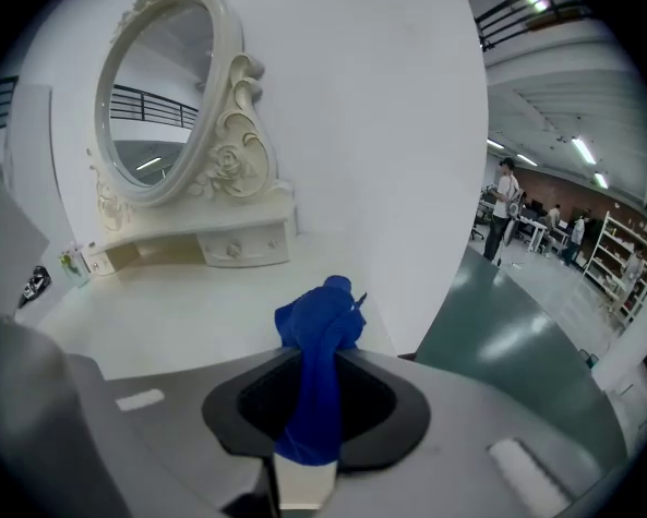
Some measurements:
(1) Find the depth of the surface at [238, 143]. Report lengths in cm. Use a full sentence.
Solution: The surface at [238, 143] lies at roughly 27.0 centimeters from the camera.
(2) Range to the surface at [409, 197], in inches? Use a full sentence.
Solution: The camera is separated from the surface at [409, 197] by 14.2 inches.
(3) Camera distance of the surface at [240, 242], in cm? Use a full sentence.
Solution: Relative to the camera, the surface at [240, 242] sits at a depth of 25.3 centimeters.
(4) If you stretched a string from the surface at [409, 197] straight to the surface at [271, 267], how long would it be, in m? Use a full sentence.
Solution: Taking depth into account, the surface at [409, 197] and the surface at [271, 267] are 0.349 meters apart.
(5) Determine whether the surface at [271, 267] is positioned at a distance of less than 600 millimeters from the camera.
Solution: yes
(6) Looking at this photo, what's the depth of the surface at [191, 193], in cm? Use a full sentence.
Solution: The range from the camera to the surface at [191, 193] is 31.4 centimeters.
